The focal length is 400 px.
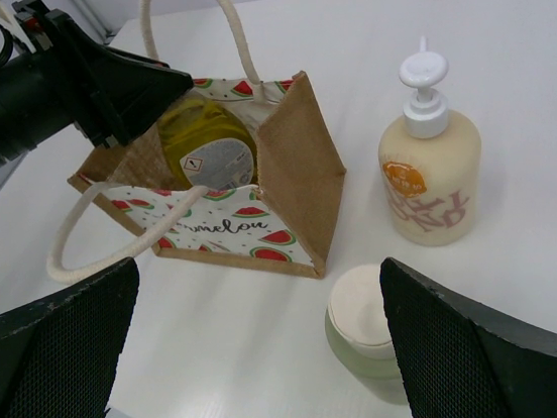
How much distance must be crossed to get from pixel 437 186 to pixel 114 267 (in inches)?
9.70

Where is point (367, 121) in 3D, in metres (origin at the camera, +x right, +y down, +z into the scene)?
(0.111, -0.109, 0.494)

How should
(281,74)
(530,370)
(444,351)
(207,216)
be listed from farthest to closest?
(281,74) > (207,216) > (444,351) > (530,370)

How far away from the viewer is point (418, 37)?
0.543 m

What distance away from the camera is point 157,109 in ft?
1.053

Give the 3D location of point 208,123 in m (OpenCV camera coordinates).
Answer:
(-0.067, -0.081, 0.375)

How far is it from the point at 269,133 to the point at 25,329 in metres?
0.270

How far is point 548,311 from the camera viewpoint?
1.056 ft

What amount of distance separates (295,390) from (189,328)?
5.35 inches

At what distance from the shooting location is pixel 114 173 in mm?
407

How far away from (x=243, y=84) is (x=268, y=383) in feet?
0.919

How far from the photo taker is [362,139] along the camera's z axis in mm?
481

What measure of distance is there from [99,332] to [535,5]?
0.614 meters

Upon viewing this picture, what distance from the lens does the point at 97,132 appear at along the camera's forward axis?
0.966 feet

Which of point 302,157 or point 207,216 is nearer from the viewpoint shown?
point 207,216

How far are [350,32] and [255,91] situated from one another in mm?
311

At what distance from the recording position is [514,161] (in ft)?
1.315

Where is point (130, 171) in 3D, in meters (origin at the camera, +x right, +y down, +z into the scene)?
(-0.161, -0.041, 0.424)

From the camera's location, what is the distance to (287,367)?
36.9 cm

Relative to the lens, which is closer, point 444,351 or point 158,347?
point 444,351

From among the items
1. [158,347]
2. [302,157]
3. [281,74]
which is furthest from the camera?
[281,74]

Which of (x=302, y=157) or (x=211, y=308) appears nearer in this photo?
(x=302, y=157)

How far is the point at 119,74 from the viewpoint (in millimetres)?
285
